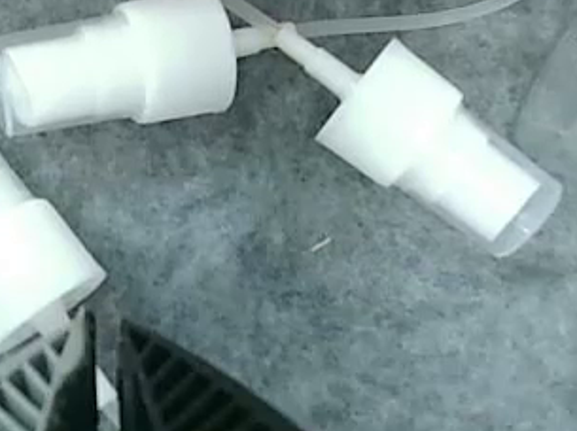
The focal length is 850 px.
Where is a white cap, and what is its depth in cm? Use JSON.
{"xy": [150, 63], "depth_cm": 14.0}
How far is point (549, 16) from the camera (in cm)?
16.4
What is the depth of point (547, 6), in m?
0.164
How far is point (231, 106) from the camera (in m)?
0.153
